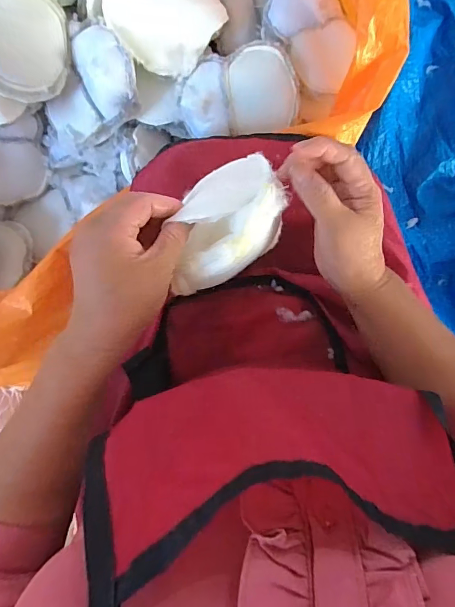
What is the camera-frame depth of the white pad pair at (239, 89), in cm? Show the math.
Edge pixels: (180, 93), (298, 93)
True size across the line of sight ≈ 17.4 cm
Size in the image = 298 - 180 = 118 px
Focal length ≈ 420 px
Distance = focal length · true size / size in the image = 420 · 17.4 / 118 = 61.9 cm
